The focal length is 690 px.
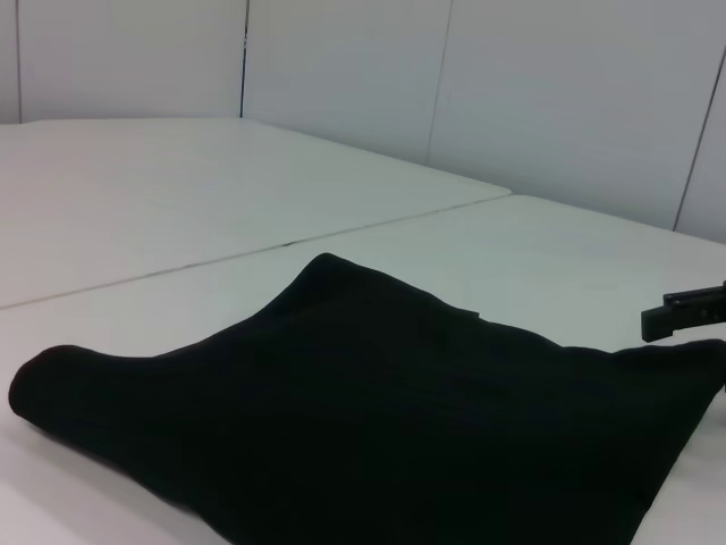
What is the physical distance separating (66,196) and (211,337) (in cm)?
33.9

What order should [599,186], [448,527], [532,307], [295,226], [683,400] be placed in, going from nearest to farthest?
[448,527]
[683,400]
[532,307]
[295,226]
[599,186]

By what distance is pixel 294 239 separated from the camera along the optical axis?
0.623m

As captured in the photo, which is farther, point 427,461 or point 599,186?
point 599,186

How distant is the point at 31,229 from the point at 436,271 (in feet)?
1.089

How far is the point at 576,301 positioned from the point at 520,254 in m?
0.116

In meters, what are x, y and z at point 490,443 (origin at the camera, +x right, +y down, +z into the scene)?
(0.066, 0.081, 0.336)

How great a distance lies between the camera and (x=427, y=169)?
100.5 cm

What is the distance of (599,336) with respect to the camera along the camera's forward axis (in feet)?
1.632

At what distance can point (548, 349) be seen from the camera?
0.450m

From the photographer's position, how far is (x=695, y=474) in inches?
13.53

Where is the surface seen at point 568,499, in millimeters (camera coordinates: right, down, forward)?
(95, 99, 309)

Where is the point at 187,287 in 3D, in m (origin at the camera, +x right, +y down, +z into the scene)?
(-0.119, 0.008, 0.491)

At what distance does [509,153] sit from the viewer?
38.03 inches

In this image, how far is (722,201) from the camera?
0.835 m

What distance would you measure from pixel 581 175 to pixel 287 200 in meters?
0.412

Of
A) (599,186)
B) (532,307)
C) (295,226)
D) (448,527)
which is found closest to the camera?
(448,527)

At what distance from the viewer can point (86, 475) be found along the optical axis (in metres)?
0.288

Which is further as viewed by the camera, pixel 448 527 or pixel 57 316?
pixel 57 316

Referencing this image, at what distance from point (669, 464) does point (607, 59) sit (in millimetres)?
654

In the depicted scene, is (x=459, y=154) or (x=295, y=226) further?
(x=459, y=154)

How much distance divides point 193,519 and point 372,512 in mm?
71

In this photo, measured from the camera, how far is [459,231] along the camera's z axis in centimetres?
72.1
